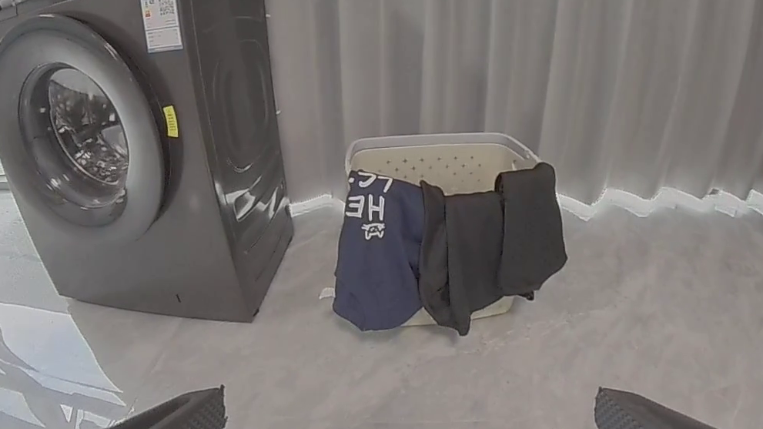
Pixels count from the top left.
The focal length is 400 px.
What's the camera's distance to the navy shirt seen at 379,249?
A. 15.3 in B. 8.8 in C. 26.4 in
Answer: C
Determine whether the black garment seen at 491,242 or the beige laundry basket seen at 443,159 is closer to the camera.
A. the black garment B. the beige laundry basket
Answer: A
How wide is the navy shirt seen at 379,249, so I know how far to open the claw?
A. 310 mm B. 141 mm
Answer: B
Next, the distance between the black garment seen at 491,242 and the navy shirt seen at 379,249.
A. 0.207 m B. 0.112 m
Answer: A
